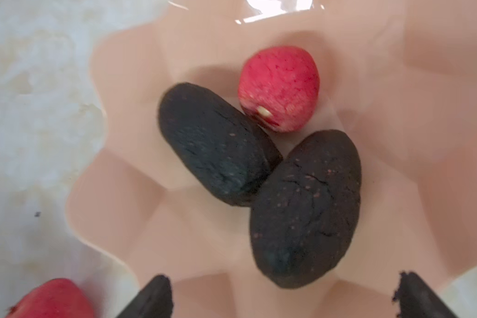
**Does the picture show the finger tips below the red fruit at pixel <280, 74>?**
yep

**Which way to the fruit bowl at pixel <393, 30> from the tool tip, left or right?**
right

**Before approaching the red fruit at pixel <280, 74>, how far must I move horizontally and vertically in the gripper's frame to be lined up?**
right: 0.001 meters / up: 0.024 meters

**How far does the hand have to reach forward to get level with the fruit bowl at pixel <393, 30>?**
~0.129 meters

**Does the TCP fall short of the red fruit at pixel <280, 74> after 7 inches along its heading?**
nope

